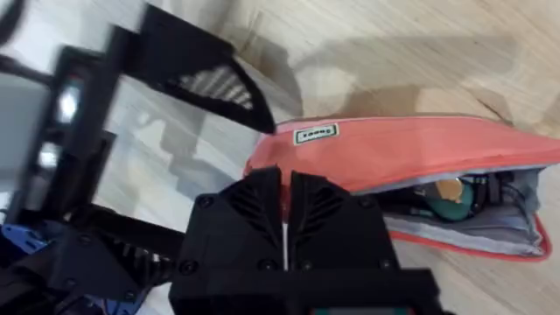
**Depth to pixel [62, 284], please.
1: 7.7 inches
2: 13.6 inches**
1

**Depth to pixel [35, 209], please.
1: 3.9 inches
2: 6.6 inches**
2

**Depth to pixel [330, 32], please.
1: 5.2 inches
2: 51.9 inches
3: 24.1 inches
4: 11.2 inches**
4

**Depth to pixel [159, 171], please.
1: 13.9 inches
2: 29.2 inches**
1

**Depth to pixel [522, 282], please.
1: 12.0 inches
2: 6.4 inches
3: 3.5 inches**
1

